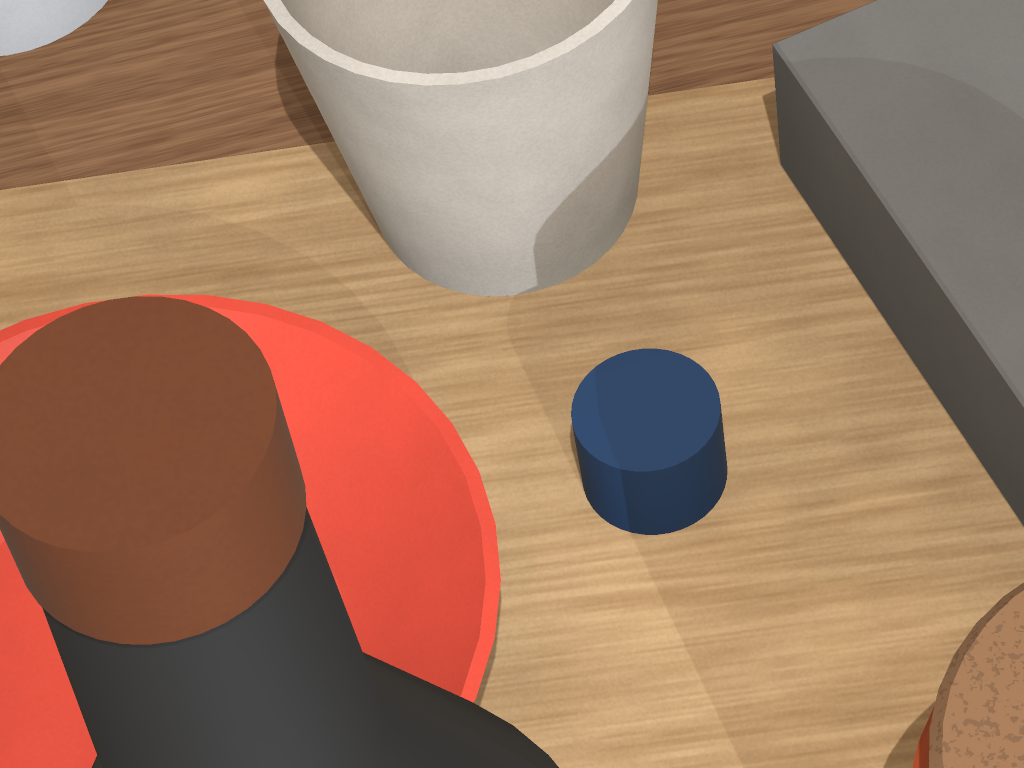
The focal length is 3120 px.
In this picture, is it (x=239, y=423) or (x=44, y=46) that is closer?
(x=239, y=423)

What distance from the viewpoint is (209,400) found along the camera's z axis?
11.85 inches

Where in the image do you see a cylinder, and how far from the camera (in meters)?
(650,441), 0.628 meters

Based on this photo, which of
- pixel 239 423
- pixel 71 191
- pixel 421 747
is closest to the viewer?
pixel 239 423

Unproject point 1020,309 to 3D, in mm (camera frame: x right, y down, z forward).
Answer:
(100, -15, 614)

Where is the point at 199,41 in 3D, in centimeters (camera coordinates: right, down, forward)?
(-7.4, -8.1, 73.9)

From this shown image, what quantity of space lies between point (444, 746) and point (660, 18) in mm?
386

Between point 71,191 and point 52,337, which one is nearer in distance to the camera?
point 52,337

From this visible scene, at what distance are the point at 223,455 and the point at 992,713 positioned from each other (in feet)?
0.667

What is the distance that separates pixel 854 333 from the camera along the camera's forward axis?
0.667 meters

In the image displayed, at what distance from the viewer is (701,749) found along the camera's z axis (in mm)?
613

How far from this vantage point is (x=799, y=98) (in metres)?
0.660

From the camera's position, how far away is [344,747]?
33.8 cm

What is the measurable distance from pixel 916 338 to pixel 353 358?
11.7cm

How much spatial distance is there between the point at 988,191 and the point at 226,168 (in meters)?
0.182

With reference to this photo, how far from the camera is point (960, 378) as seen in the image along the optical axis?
0.633m

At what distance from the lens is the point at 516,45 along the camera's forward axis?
0.703 m

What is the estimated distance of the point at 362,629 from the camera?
24.86 inches
